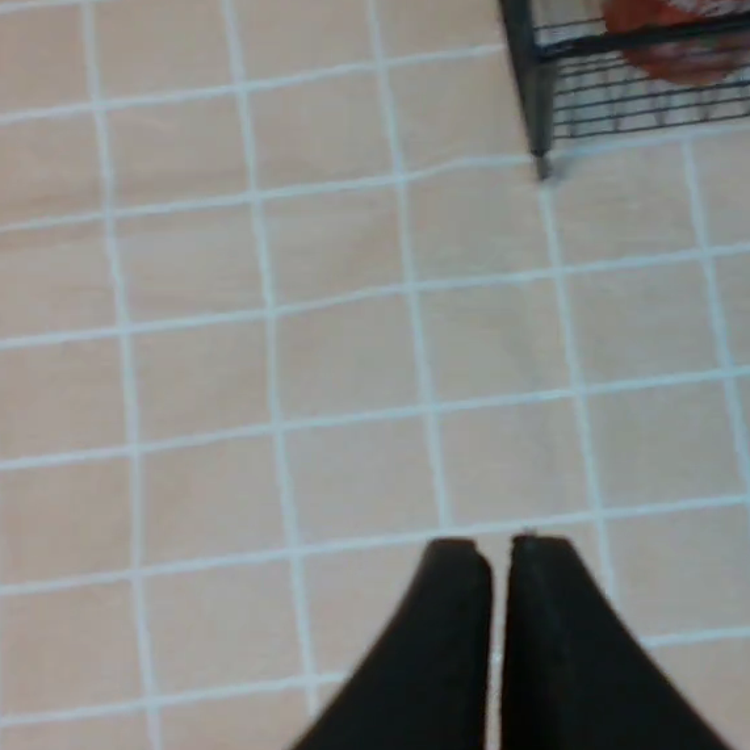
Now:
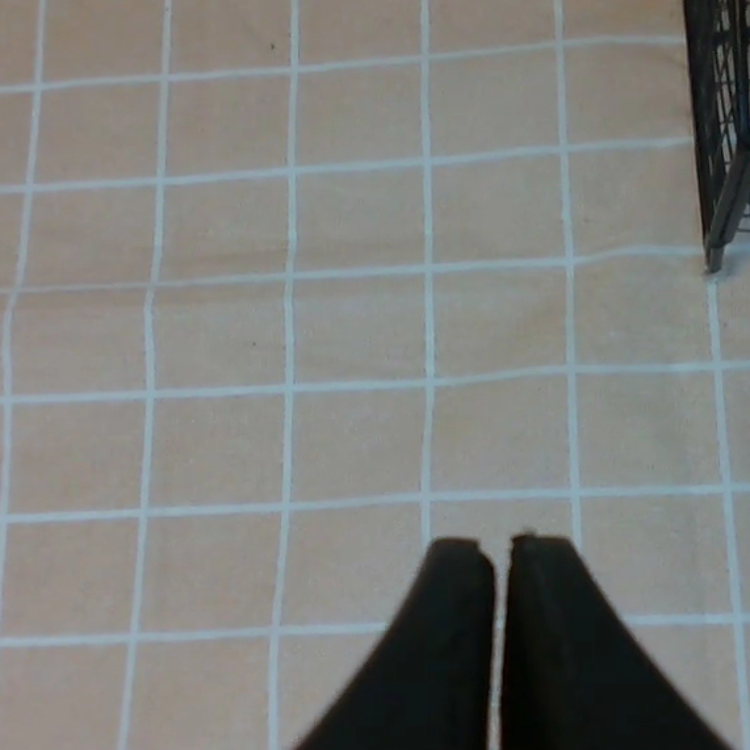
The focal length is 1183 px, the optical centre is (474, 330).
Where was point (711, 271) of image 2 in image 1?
[541, 177]
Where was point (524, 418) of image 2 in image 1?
[368, 341]
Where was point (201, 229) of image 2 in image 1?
[11, 171]
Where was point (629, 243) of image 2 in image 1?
[460, 153]
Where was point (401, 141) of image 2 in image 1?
[215, 62]
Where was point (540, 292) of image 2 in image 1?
[374, 210]
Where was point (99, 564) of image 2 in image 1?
out of view
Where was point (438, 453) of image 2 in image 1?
[283, 384]
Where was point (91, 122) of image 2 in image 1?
out of view
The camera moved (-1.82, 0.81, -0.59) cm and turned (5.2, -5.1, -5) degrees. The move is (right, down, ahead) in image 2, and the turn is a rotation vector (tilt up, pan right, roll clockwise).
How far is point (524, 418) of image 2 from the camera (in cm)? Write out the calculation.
Same point in image 1: (368, 341)
Lens distortion: small
Corrected for the turn = (368, 341) rotated by (-5.2, 5.1, 5) degrees = (468, 444)
Disparity in x = 468 - 524 = -56 px
Pixels from centre = 468 - 474 = -6 px
Depth = (focal length × move right - pixels from centre × move ahead) / disparity = (1183 × (-1.82) - (-6) × (-0.59)) / (-56) = (-2153.06 - 3.54) / (-56) = -2156.6 / (-56) = 38.5 cm
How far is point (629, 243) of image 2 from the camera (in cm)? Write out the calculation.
Same point in image 1: (460, 153)
Lens distortion: small
Corrected for the turn = (460, 153) rotated by (-5.2, 5.1, 5) degrees = (576, 265)
Disparity in x = 576 - 629 = -53 px
Pixels from centre = 576 - 474 = 102 px
Depth = (focal length × move right - pixels from centre × move ahead) / disparity = (1183 × (-1.82) - 102 × (-0.59)) / (-53) = (-2153.06 - (-60.18)) / (-53) = -2092.88 / (-53) = 39.5 cm
